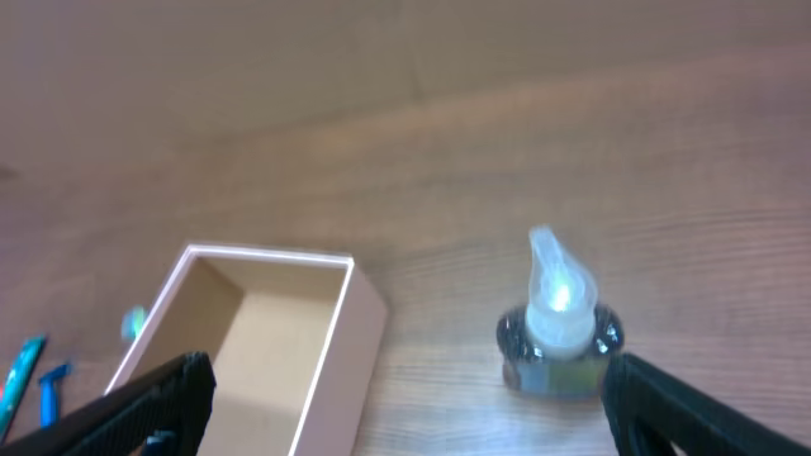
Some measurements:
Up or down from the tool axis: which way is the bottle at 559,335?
down
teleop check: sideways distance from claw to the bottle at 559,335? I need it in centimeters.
right by 9.4
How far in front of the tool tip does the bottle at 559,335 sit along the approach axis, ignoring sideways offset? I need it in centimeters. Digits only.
12.7
